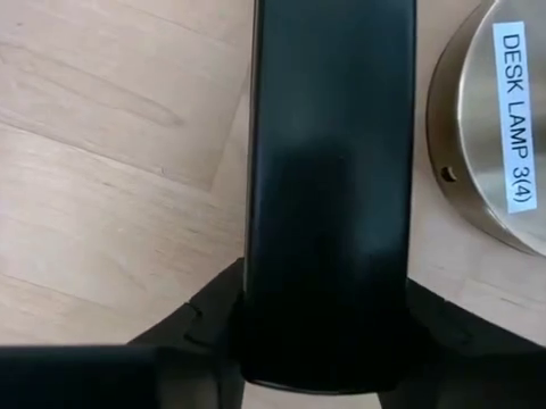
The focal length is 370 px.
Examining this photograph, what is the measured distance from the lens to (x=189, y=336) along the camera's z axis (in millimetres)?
60

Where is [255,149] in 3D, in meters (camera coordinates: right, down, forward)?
(-0.003, -0.010, 0.069)

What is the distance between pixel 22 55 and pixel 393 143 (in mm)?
119

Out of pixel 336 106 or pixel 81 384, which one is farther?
pixel 336 106

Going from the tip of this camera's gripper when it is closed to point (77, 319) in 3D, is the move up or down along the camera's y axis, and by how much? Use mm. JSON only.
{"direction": "down", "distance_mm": 20}

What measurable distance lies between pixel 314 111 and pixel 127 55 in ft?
0.264

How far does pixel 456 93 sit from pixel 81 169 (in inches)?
4.77

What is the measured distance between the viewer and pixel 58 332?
121 mm

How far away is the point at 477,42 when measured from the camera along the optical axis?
0.112 metres

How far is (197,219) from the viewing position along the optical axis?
123mm

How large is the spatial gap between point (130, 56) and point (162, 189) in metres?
0.044

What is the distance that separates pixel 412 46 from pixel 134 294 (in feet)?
0.355

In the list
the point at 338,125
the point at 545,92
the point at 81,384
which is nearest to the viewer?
the point at 81,384

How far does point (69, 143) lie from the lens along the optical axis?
0.388 ft

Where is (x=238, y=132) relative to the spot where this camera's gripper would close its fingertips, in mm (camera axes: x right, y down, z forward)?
(-20, -43, 13)

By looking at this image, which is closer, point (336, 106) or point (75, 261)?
point (336, 106)

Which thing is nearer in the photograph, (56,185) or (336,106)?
(336,106)

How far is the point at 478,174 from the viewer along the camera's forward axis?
113 millimetres

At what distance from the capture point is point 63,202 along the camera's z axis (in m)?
0.119

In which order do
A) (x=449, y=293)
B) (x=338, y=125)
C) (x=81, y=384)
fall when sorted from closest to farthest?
(x=81, y=384), (x=338, y=125), (x=449, y=293)

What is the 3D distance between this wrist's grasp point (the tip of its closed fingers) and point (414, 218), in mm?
47

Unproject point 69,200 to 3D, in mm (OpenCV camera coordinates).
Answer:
(-67, -1, 119)

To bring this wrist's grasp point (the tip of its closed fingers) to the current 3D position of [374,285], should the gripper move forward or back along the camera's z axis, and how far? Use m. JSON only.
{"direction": "back", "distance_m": 0.041}

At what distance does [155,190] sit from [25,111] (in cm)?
4.9

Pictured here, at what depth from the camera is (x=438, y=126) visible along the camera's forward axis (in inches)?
4.72

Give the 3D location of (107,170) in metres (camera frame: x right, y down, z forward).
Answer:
(-0.055, -0.011, 0.120)

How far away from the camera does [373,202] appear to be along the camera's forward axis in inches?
2.71
